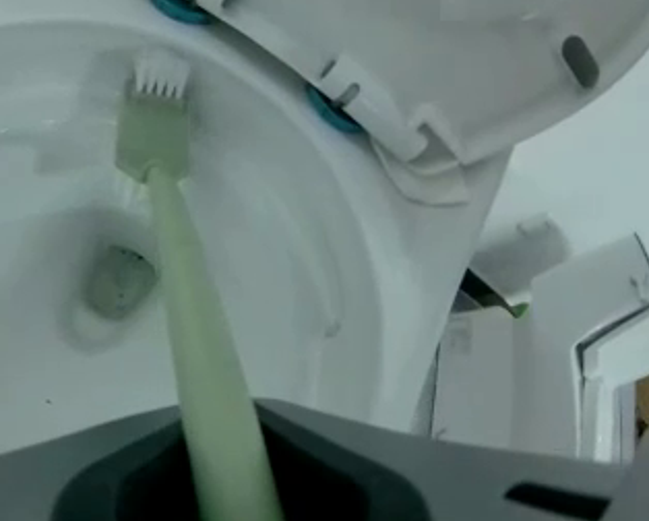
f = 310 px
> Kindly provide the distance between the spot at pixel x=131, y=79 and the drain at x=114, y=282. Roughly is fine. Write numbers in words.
twenty-two centimetres
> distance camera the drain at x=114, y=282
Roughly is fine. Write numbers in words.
twenty-eight centimetres
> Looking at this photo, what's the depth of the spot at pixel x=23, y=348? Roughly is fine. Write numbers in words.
fifteen centimetres
